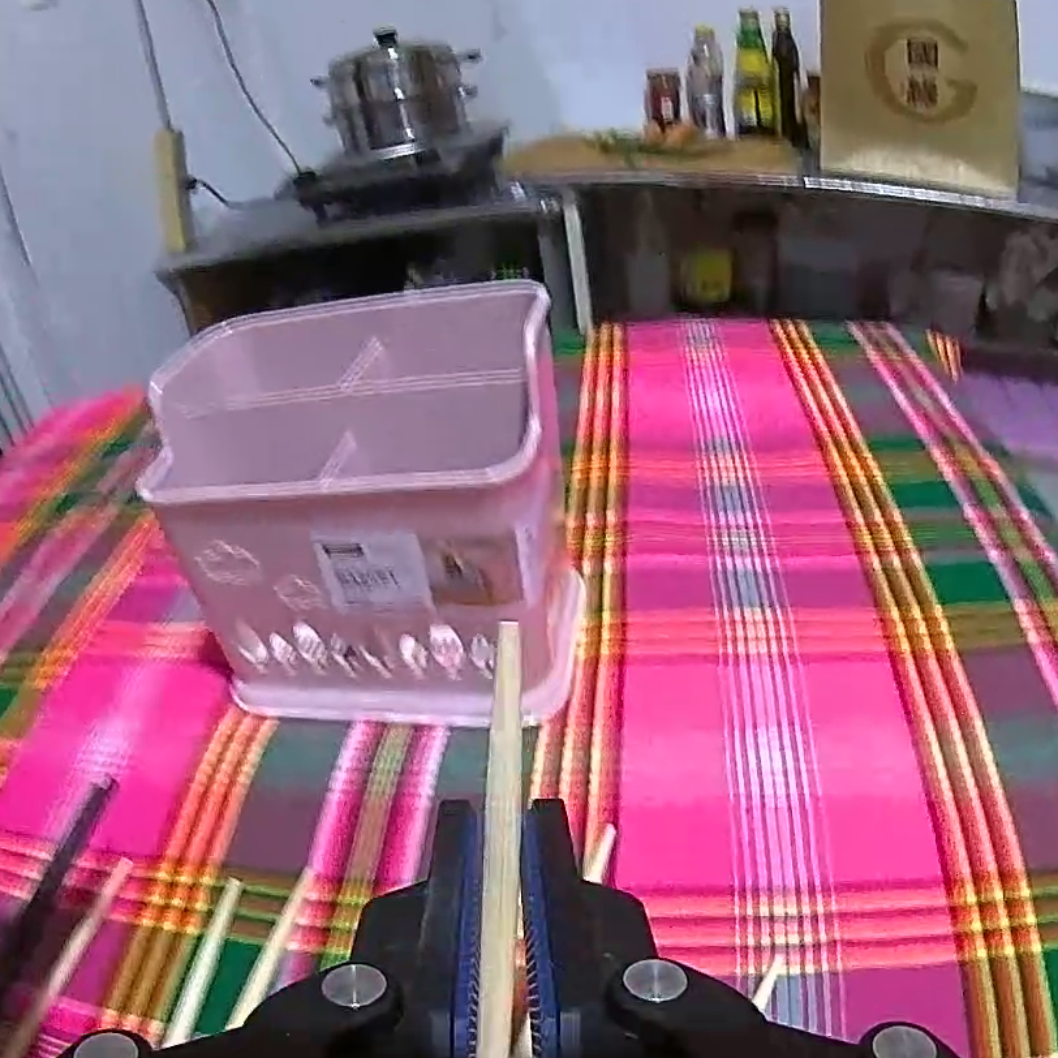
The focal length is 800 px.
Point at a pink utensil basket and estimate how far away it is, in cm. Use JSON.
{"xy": [385, 583], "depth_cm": 27.5}
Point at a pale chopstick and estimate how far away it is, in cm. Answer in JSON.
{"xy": [117, 877], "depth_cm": 27.6}
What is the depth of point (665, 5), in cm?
114.2
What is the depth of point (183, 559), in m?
0.29
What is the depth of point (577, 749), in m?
0.29
